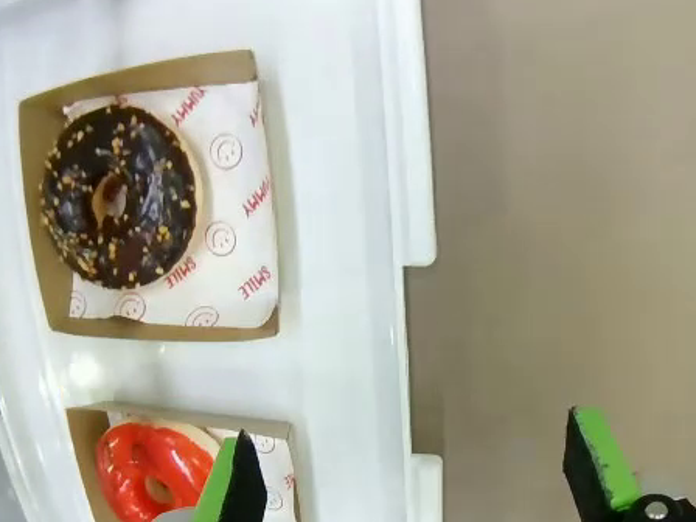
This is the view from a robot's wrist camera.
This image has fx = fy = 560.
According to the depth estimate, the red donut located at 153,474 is 28.9 cm from the camera.
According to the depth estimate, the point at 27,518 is 35.8 cm from the camera.
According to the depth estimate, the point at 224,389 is 30.0 cm from the camera.
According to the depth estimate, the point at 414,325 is 27.9 cm from the camera.
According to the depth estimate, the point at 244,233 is 27.9 cm from the camera.
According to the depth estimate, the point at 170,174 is 26.0 cm from the camera.
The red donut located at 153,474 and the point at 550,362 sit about 22.4 cm from each other.
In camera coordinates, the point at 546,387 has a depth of 27.3 cm.
